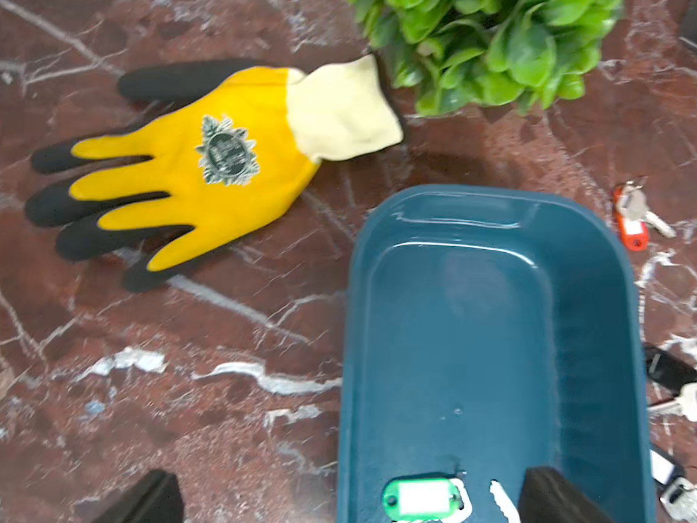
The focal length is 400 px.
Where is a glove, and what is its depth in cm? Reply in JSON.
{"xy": [181, 183], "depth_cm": 26.1}
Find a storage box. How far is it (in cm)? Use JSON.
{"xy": [461, 340], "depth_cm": 28.0}
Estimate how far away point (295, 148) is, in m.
0.28
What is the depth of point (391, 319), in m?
0.28
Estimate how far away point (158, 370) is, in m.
0.26
